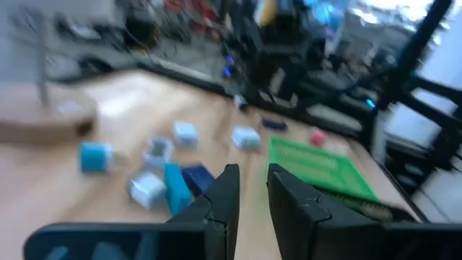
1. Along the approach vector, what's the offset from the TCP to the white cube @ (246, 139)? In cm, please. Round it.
32 centimetres
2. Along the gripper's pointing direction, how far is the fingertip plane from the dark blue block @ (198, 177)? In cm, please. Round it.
18 centimetres
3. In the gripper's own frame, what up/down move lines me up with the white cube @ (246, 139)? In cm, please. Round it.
11 centimetres down
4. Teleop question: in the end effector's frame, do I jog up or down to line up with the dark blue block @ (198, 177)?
down
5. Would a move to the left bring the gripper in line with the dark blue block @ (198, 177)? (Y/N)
Y
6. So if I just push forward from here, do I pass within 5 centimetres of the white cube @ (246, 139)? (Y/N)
N
